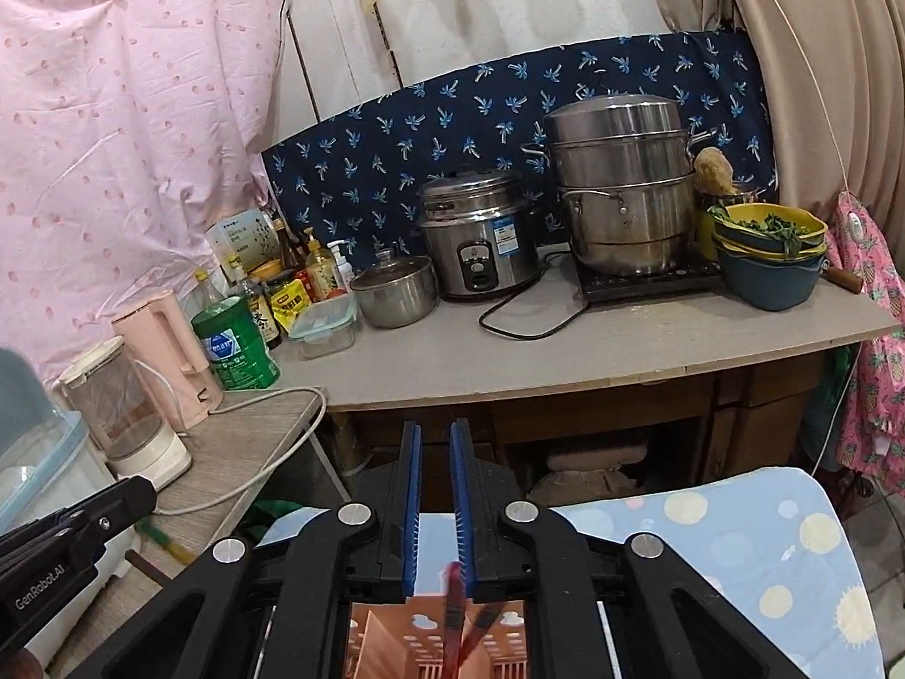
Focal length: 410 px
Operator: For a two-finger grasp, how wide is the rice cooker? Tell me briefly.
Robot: Just about 22.1 cm.
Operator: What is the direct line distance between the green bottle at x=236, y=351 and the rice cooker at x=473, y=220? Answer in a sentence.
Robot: I'd say 52.6 cm.
